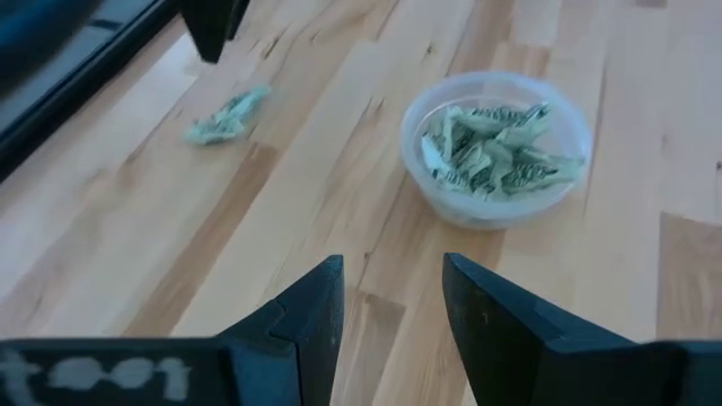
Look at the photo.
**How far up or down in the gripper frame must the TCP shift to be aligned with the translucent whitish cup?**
Up 1.8 in.

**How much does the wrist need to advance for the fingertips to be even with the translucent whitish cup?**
6.2 in.

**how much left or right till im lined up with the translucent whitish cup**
Right 2.6 in.

